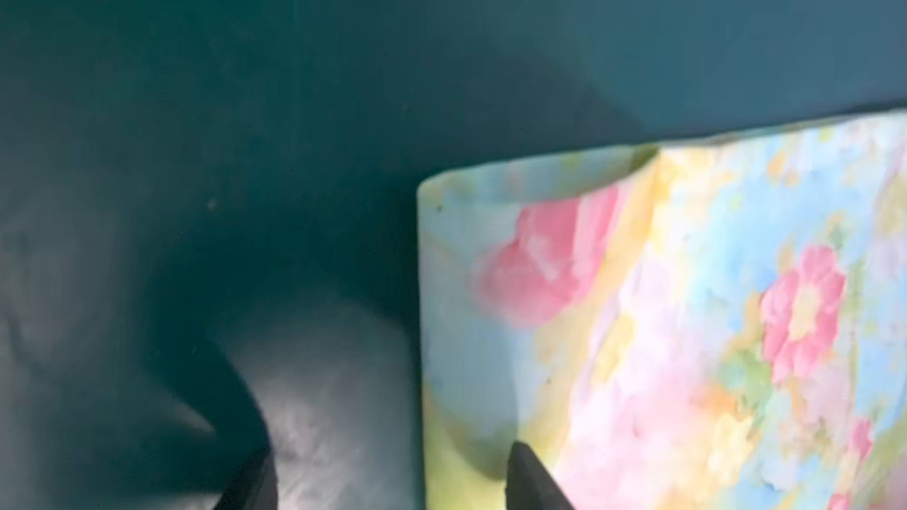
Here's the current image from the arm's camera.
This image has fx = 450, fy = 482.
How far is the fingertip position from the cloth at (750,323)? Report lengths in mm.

122 mm.

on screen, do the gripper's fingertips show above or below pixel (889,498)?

Above.

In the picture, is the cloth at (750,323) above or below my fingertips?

Above.

